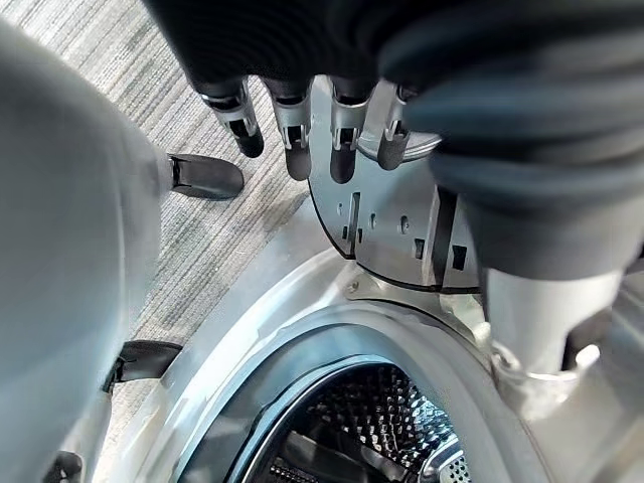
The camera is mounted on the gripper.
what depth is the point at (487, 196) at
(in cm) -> about 6.4 cm
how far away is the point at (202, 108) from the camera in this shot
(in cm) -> about 53.9 cm
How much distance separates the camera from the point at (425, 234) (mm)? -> about 181 mm
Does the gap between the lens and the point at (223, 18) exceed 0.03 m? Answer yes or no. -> yes
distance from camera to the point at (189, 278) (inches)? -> about 22.7 in
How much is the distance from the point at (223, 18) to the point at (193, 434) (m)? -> about 0.378 m
